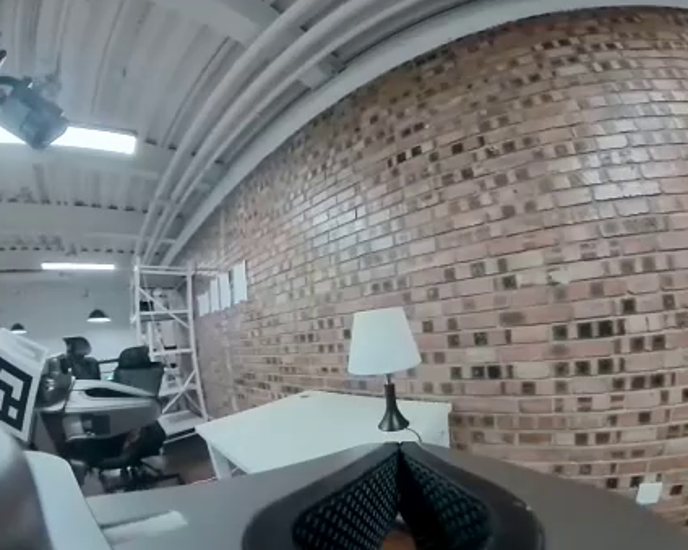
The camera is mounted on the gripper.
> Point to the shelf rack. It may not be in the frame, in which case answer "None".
(169, 341)
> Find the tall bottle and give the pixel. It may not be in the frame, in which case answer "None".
None
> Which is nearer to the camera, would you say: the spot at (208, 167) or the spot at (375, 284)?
The spot at (375, 284)
